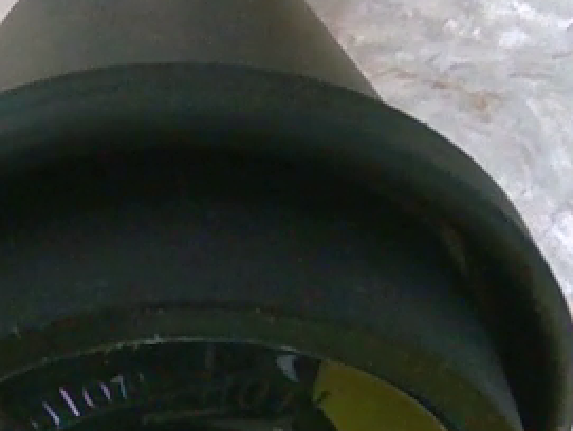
(1) Estimate the distance between the camera and the cup at (161, 140). Use a full sentence.
Solution: The camera is separated from the cup at (161, 140) by 2.7in.
(2) What is the Euclidean distance between the cup at (161, 140) and the spot at pixel (115, 233)? Use a full sentence.
Solution: The real-world distance between the cup at (161, 140) and the spot at pixel (115, 233) is approximately 0.4in.
(3) Can you tell how far the spot at pixel (324, 227) is from the camera? Use a full sentence.
Solution: The spot at pixel (324, 227) is at a depth of 2.8in.
(4) From where this photo was taken, how far away is the spot at pixel (115, 233)? Use a full sentence.
Solution: The range from the camera to the spot at pixel (115, 233) is 2.6in.
(5) Which one is closer up, the spot at pixel (299, 332) or the spot at pixel (174, 7)? Use a full sentence.
Solution: From the camera's viewpoint, the closer of the spot at pixel (299, 332) and the spot at pixel (174, 7) is the spot at pixel (299, 332).
